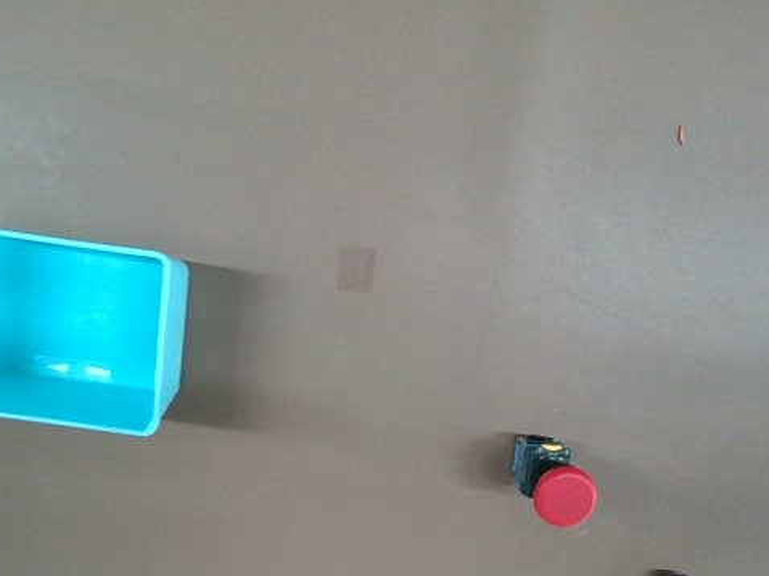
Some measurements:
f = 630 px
Looking at the red button, how wide is it? My estimate is 3.8 cm.
Could you estimate how far the red button is from the camera? Roughly 37.2 cm from the viewpoint.
